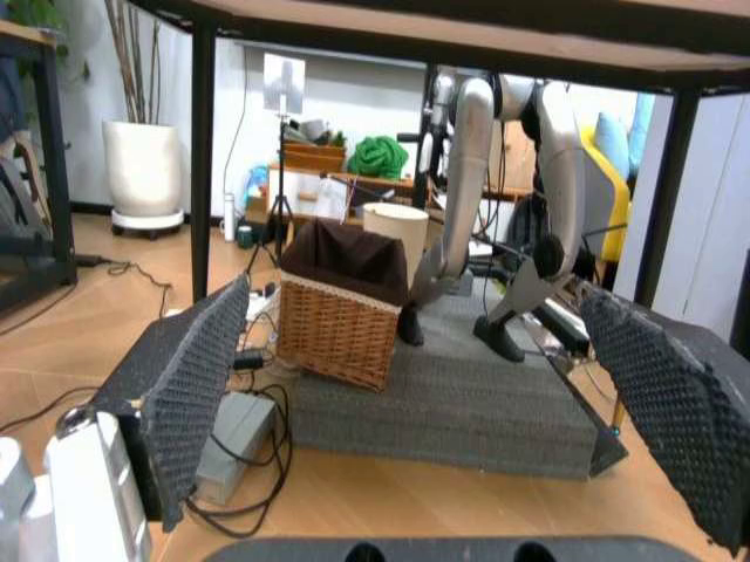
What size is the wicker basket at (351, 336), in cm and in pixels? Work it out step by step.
True span ≈ 28.8 cm
Endpoints: (281, 316), (391, 348)
Span in pixels = sqrt((391 - 281)^2 + (348 - 316)^2) = 115 px
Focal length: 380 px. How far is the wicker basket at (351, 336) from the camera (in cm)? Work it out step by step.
Distance from the camera = focal length * true span / span in pixels = 380 * 28.8 / 115 = 95.2 cm
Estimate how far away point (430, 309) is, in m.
1.498
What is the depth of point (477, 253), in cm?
235.4
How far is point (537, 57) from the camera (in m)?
0.900
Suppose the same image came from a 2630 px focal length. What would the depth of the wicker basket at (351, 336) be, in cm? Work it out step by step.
Distance from the camera = focal length * true span / span in pixels = 2630 * 28.8 / 115 = 658.6 cm
